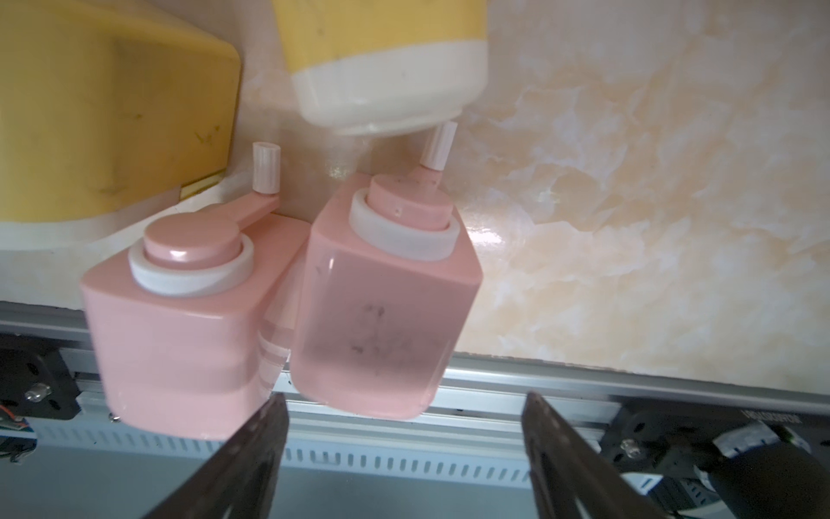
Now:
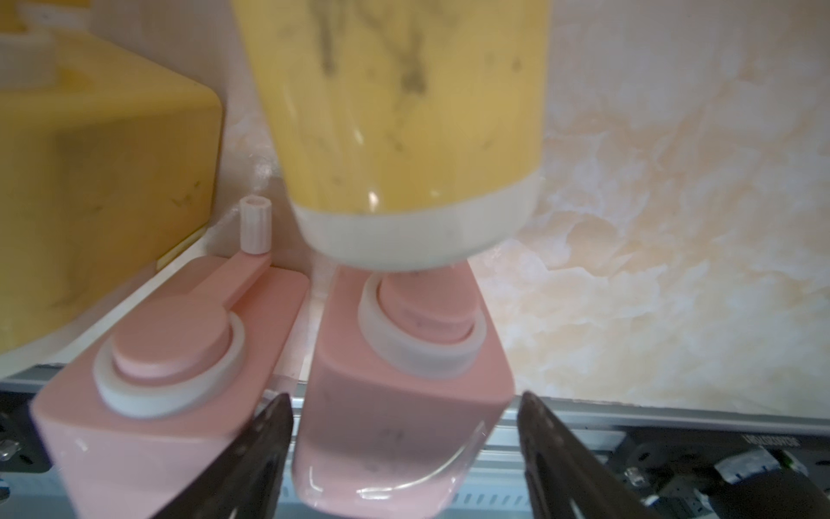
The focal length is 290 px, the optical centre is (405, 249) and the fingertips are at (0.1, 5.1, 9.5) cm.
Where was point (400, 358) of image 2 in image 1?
[383, 240]
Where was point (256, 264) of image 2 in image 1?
[266, 201]
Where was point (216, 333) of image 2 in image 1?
[231, 236]
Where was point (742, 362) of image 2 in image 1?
[733, 327]
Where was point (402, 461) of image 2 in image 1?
[385, 341]
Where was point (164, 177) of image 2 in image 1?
[191, 111]
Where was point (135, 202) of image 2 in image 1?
[167, 123]
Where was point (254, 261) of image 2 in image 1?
[264, 199]
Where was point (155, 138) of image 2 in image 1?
[185, 71]
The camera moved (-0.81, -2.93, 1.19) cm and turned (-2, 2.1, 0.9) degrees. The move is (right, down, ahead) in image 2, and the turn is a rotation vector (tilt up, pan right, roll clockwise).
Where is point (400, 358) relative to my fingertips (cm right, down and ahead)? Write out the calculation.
Match in image 1: (383, 240)
Lens distortion: small
With the camera's turn undone = (383, 240) rotated by (2, -2.1, -0.9) degrees = (372, 230)
Parallax in y = 230 - 358 = -128 px
Pixels from centre = 230 - 249 = -19 px
Depth = (focal length * move down - pixels from centre * move ahead) / parallax = (290 * (-2.93) - (-19) * 1.19) / (-128) = (-849.7 - (-22.61)) / (-128) = -827.09 / (-128) = 6.5 cm
Right of the camera = (x - centre x) * depth / focal length = (400 - 405) * 6.5 / 290 = -0.1 cm
Down from the camera = (y - centre y) * depth / focal length = (358 - 249) * 6.5 / 290 = 2.4 cm
Offset = (right, down, depth) - fingertips = (-0.1, 2.4, 6.5) - (0.1, 5.1, 9.5) = (-0.2, -2.7, -3.0) cm
Between the fingers? no
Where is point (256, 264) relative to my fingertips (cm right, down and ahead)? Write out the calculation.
Match in image 1: (266, 201)
Lens distortion: small
With the camera's turn undone = (266, 201) rotated by (2, -2.1, -0.9) degrees = (251, 192)
Parallax in y = 192 - 264 = -72 px
Pixels from centre = 192 - 249 = -57 px
Depth = (focal length * move down - pixels from centre * move ahead) / parallax = (290 * (-2.93) - (-57) * 1.19) / (-72) = (-849.7 - (-67.83)) / (-72) = -781.87 / (-72) = 10.9 cm
Right of the camera = (x - centre x) * depth / focal length = (256 - 405) * 10.9 / 290 = -5.6 cm
Down from the camera = (y - centre y) * depth / focal length = (264 - 249) * 10.9 / 290 = 0.6 cm
Offset = (right, down, depth) - fingertips = (-5.6, 0.6, 10.9) - (0.1, 5.1, 9.5) = (-5.7, -4.5, 1.4) cm
Between the fingers? no
